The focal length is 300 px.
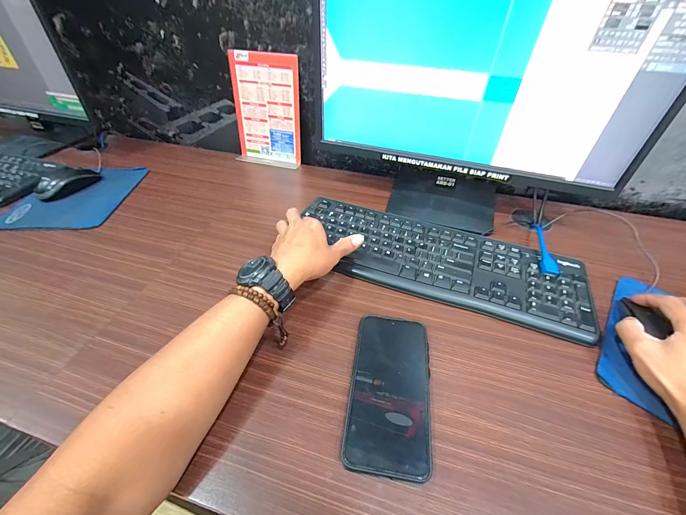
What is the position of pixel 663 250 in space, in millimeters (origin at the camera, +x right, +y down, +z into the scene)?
(583, -12, 544)

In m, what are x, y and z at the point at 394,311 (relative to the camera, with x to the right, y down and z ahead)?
(0.066, 0.069, 0.388)

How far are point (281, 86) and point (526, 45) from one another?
43.5 centimetres

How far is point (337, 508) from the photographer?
0.814 feet

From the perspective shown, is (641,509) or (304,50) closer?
(641,509)

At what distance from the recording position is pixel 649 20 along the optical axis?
0.34m

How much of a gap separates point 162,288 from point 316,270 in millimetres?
224

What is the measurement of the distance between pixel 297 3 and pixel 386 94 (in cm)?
23.8

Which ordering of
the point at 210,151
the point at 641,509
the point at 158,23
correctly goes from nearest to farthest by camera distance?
the point at 641,509 → the point at 158,23 → the point at 210,151

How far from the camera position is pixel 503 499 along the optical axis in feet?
0.82

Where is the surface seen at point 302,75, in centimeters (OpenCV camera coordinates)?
(-8.2, -36.4, 60.0)

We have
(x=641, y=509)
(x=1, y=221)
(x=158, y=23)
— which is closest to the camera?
(x=641, y=509)

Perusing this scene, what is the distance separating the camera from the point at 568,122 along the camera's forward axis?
431 mm

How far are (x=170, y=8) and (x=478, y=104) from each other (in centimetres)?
62.4

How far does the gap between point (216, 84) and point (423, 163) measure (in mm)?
497

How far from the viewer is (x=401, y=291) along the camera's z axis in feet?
1.37

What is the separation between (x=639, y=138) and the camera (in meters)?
0.41

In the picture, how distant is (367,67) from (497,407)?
1.640ft

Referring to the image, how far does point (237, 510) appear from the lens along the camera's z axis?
0.25 metres

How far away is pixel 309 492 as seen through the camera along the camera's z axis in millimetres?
256

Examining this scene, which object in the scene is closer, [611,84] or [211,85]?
[611,84]

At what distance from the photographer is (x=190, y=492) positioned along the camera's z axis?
0.26 metres
